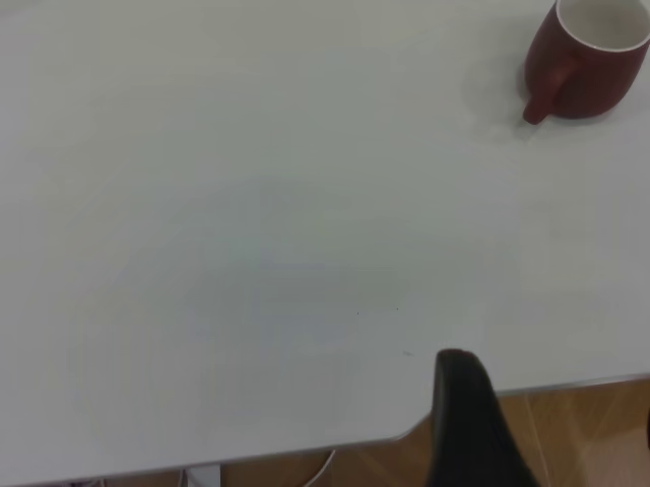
the red cup seen at [589, 56] camera depth (centimeters) ... 50
pixel [76, 20] camera depth (centimeters) ... 63
pixel [620, 229] camera depth (centimeters) ... 53
